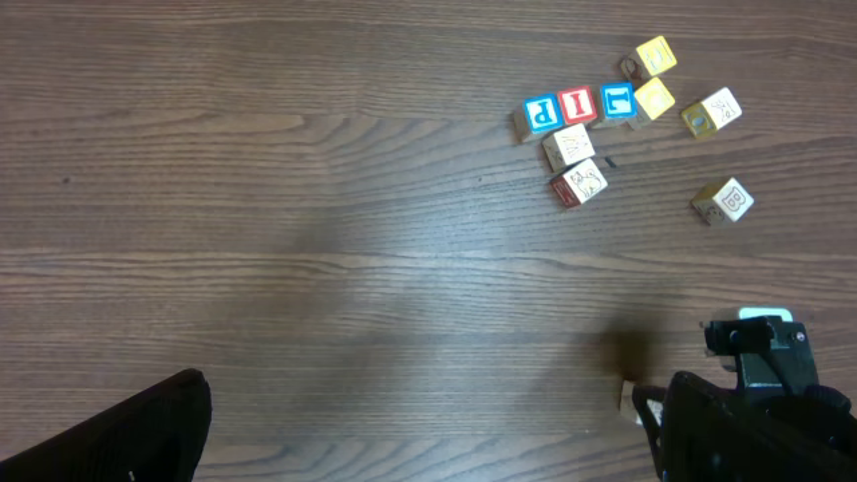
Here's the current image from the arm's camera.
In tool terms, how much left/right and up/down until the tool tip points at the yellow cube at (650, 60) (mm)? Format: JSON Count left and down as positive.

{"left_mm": -198, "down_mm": -48}

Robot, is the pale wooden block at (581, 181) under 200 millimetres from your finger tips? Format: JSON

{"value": false}

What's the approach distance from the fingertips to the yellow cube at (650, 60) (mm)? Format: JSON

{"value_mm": 351}

